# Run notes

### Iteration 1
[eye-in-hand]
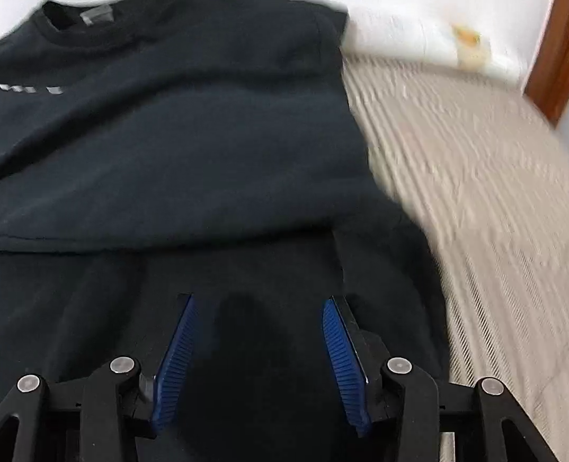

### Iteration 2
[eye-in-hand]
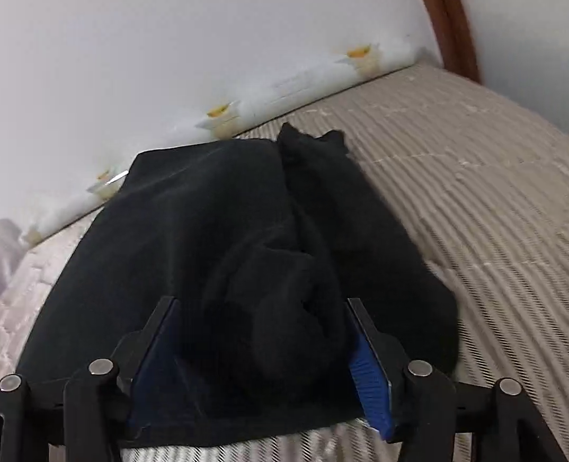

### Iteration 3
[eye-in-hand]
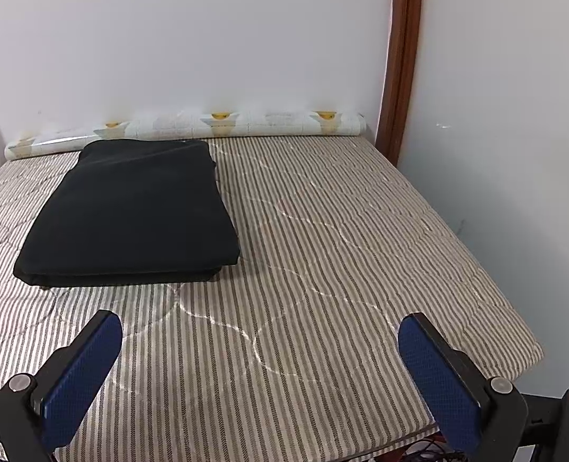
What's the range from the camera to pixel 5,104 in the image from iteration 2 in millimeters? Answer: 439
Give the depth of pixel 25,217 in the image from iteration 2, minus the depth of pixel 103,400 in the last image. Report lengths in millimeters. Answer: 346
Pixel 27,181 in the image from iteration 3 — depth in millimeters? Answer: 533
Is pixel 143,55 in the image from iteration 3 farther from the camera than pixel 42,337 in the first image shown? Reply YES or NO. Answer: YES
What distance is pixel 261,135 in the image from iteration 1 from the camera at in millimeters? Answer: 175
